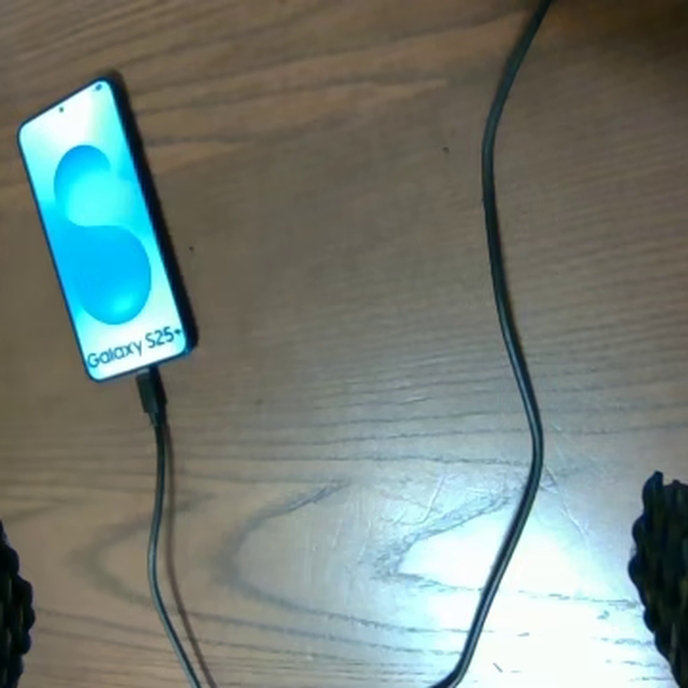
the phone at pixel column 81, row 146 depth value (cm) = 34
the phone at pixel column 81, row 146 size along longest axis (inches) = 6
